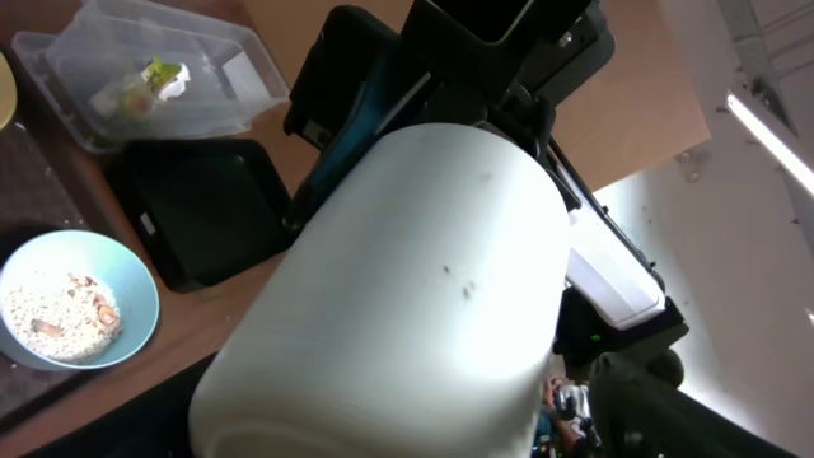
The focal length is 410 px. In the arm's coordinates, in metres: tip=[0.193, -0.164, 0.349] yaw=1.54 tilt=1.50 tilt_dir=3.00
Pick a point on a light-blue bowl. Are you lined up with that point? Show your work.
Light-blue bowl: pixel (80, 252)
Where the gripper would land, going straight down: below the picture
Gap right in the picture ~ -0.034 m
Gap up in the picture ~ 0.233 m
Picture right, in the arm's axes = (cos(yaw), sin(yaw)) = (cos(1.54), sin(1.54)) = (0.031, 1.000)
Picture up, in the arm's axes = (-sin(yaw), cos(yaw)) = (-1.000, 0.031)
Move = gap right * picture right + gap up * picture up = -0.034 * (0.031, 1.000) + 0.233 * (-1.000, 0.031) = (-0.234, -0.027) m
Target = tip + move = (0.193, -0.164) + (-0.234, -0.027) = (-0.041, -0.191) m
Distance to move = sqrt((-0.234)**2 + (-0.027)**2) = 0.236 m
Lined up (within 0.02 m)? 0.236 >= 0.02, so no
